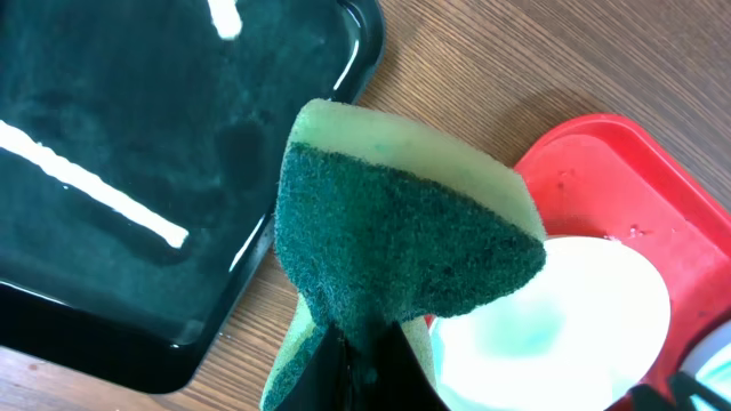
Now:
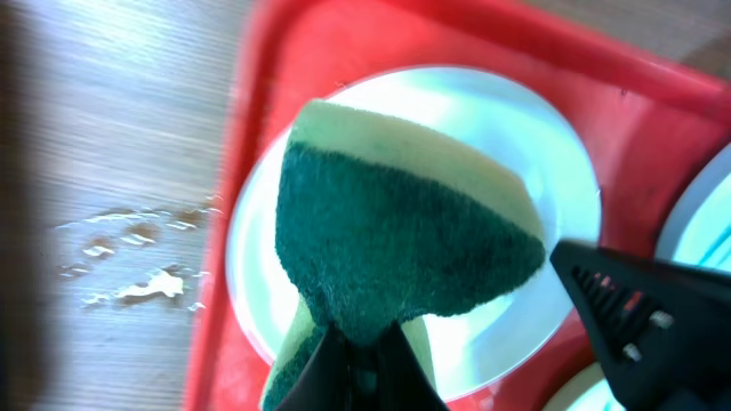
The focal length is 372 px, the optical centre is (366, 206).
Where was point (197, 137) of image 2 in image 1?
hidden
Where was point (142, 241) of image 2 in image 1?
hidden
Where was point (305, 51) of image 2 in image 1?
[548, 156]
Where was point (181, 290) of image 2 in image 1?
hidden
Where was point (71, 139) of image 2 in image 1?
hidden
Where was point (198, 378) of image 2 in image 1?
hidden
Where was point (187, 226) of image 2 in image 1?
hidden
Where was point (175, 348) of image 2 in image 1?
hidden
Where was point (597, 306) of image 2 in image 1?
moved
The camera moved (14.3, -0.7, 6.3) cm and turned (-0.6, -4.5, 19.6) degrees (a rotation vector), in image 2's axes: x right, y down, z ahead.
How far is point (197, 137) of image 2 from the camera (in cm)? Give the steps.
Same point in image 1: hidden, so can't triangulate
Estimated depth ≈ 17.3 cm
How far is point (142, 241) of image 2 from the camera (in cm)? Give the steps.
Same point in image 1: hidden, so can't triangulate
Estimated depth ≈ 18.7 cm
